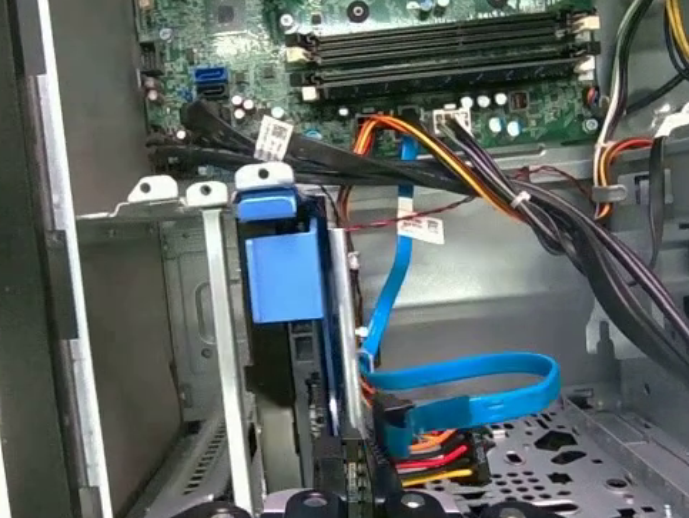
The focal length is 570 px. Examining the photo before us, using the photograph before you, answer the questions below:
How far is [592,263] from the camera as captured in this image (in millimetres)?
230

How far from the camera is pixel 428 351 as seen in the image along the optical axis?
0.335 m

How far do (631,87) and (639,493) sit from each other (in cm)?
20.9

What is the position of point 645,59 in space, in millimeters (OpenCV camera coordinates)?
(165, -110, 314)

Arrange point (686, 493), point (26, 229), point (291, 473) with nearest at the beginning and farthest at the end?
point (26, 229) → point (291, 473) → point (686, 493)

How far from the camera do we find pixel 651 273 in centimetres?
23.5

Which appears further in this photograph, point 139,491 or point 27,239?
point 139,491

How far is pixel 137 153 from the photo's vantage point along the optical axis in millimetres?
274

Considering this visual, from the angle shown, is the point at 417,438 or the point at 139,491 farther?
the point at 139,491

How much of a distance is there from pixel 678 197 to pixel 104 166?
24.5 cm

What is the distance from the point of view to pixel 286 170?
0.550 ft

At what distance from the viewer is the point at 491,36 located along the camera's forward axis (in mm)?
298

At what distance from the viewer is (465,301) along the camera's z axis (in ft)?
1.092

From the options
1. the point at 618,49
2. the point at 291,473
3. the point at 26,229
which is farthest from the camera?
the point at 618,49

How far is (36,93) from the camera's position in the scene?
0.509 ft

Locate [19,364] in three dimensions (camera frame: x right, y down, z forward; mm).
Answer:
(-92, 30, 155)

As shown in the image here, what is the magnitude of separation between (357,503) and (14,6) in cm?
15.9

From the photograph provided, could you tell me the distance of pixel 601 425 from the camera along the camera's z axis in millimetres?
275

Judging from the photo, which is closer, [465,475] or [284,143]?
[465,475]

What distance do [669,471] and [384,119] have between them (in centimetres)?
19.3

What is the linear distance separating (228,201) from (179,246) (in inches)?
6.49

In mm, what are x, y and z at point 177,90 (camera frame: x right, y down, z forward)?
(-91, -91, 301)
